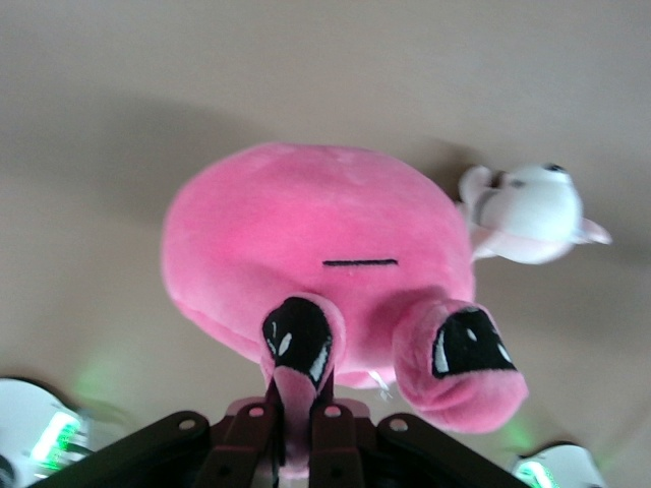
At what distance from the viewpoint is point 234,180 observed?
199mm

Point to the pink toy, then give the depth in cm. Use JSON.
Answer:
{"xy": [305, 234], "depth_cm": 17.9}

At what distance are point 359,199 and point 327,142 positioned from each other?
344mm

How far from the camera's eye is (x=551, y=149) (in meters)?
0.548

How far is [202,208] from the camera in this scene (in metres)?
0.196

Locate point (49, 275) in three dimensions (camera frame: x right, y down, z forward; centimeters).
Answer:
(-39.7, 3.8, 55.5)

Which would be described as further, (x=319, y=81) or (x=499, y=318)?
(x=499, y=318)

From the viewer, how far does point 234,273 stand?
18.1 cm

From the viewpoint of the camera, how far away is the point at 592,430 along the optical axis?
2.742 feet

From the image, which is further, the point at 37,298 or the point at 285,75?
the point at 37,298

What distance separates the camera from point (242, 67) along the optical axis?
0.464 meters

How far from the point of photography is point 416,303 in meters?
0.173

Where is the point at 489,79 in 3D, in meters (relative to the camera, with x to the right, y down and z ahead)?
(0.205, -0.215, 0.499)

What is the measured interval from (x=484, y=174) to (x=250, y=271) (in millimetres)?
441

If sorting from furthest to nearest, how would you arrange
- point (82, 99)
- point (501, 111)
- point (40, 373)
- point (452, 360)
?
point (40, 373) → point (501, 111) → point (82, 99) → point (452, 360)

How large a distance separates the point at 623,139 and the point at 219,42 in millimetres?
558

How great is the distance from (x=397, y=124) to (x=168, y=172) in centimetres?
30.3

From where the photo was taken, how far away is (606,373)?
30.03 inches
